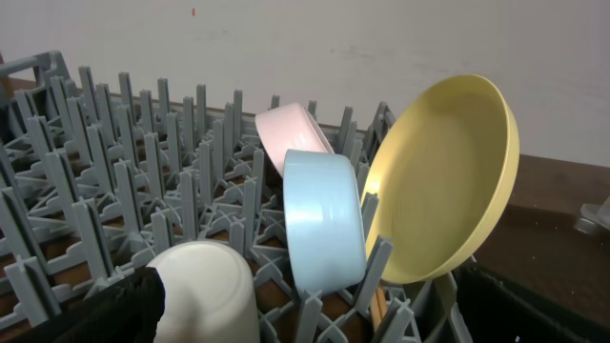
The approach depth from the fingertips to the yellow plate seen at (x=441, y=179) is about 0.169 m.
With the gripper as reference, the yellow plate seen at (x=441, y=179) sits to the right.
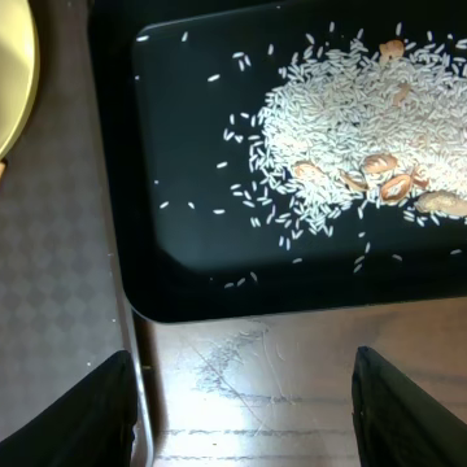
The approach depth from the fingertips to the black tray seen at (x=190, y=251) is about 0.164 m.
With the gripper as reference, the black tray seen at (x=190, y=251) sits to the left.
